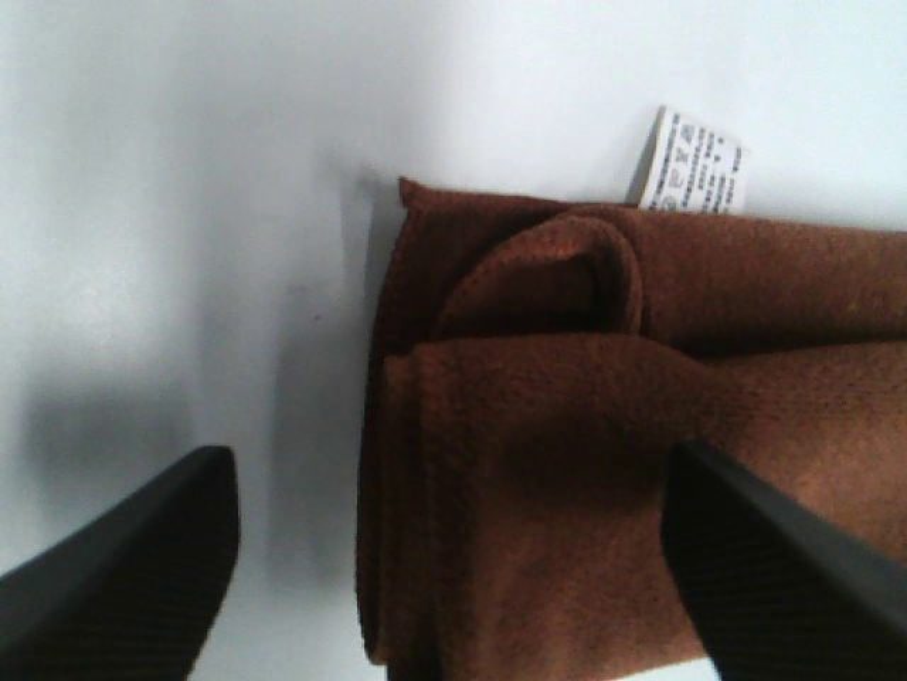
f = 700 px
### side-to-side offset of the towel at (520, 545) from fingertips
right by 0.4 inches

